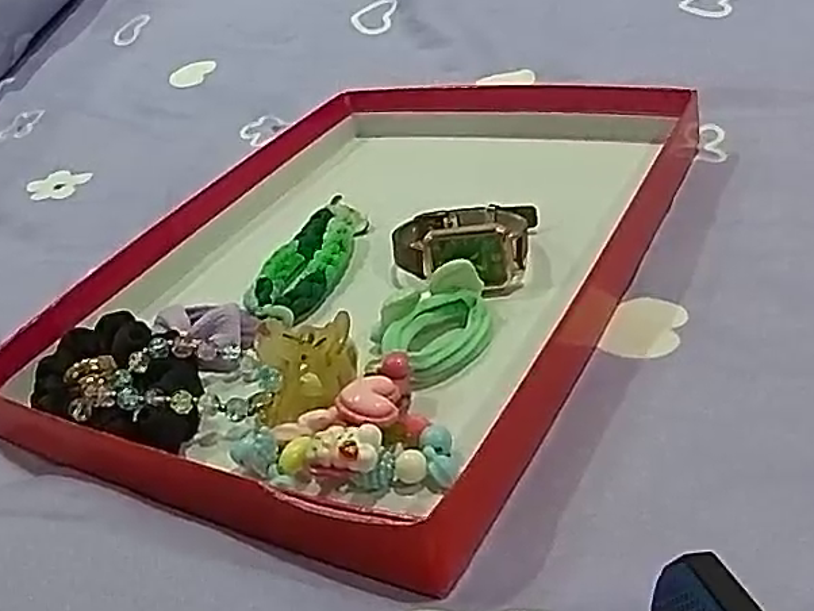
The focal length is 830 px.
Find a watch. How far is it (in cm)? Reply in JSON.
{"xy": [488, 237], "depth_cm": 30.3}
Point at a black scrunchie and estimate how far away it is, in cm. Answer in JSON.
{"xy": [114, 334], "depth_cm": 32.5}
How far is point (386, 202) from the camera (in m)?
0.401
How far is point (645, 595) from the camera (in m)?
0.177
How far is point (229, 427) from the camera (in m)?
0.284
